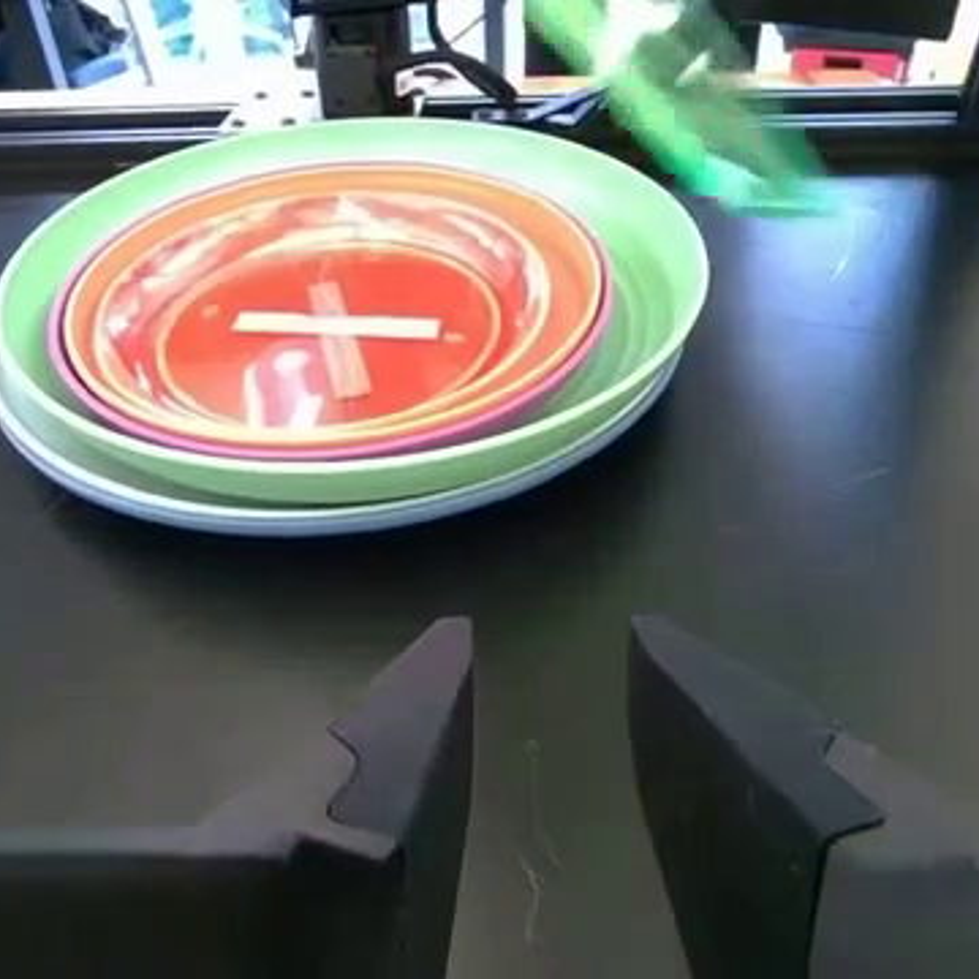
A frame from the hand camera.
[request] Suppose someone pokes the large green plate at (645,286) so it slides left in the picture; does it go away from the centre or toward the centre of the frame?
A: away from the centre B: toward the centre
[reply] B
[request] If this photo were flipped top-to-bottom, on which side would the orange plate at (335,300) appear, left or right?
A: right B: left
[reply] B
